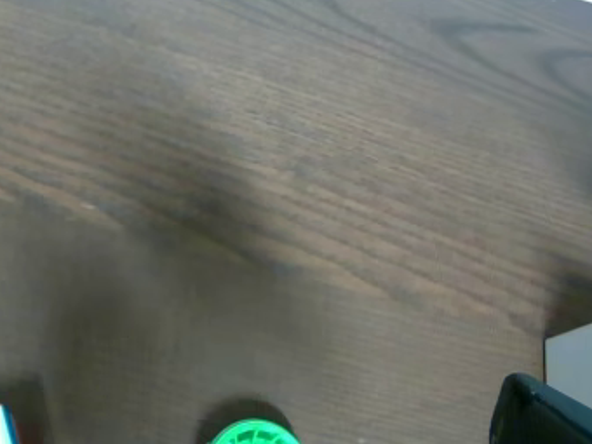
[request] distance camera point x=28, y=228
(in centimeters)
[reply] 29.3 cm
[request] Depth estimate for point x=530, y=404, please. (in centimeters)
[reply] 9.1 cm
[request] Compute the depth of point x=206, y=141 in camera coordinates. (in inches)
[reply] 14.0 in
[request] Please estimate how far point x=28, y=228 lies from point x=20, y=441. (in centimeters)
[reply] 10.9 cm
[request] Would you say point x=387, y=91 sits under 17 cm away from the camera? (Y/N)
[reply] N
